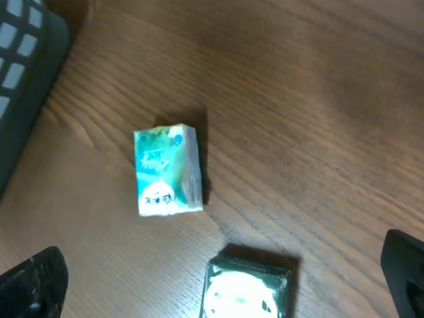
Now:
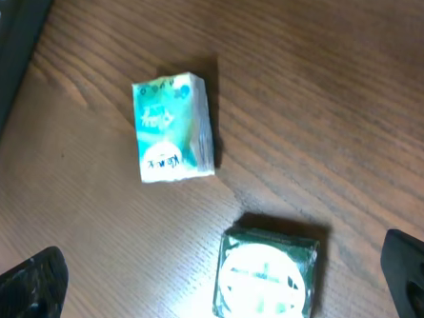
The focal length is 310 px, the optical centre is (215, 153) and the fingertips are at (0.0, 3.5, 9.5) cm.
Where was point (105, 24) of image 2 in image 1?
[112, 76]
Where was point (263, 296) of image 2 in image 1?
out of view
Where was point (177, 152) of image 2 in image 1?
[170, 190]
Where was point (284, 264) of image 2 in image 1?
[260, 289]
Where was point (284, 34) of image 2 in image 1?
[262, 94]
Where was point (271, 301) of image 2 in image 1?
out of view
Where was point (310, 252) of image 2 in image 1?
[281, 279]
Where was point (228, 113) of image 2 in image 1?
[215, 158]
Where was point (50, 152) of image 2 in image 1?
[56, 186]
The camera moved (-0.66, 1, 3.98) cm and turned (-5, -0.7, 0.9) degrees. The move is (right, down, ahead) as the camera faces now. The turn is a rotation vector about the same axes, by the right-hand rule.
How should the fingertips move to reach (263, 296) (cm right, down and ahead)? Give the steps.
In image 1: out of view, so can't triangulate
Depth by eye ≈ 20.0 cm
Right of the camera = (x - centre x) · depth / focal length = (263 - 215) · 20.0 / 310 = 3.1 cm
Down from the camera = (y - centre y) · depth / focal length = (296 - 153) · 20.0 / 310 = 9.2 cm
Offset = (right, down, depth) - fingertips = (3.1, 9.2, 20.0) - (0.0, 3.5, 9.5) = (3.1, 5.7, 10.5) cm
Between the fingers? no
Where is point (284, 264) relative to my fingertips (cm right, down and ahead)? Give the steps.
In image 1: (260, 289)
Lens distortion: small
Corrected for the turn = (260, 289) rotated by (5, 0.7, -0.9) degrees = (264, 257)
Disparity in x = 264 - 284 = -20 px
Pixels from centre = 264 - 215 = 49 px
Depth = (focal length · move right - pixels from centre · move ahead) / disparity = (310 · (-0.66) - 49 · 3.98) / (-20) = (-204.6 - 195.02) / (-20) = -399.62 / (-20) = 20.0 cm
Right of the camera = (x - centre x) · depth / focal length = (284 - 215) · 20.0 / 310 = 4.5 cm
Down from the camera = (y - centre y) · depth / focal length = (264 - 153) · 20.0 / 310 = 7.2 cm
Offset = (right, down, depth) - fingertips = (4.5, 7.2, 20.0) - (0.0, 3.5, 9.5) = (4.5, 3.7, 10.5) cm
Between the fingers? no
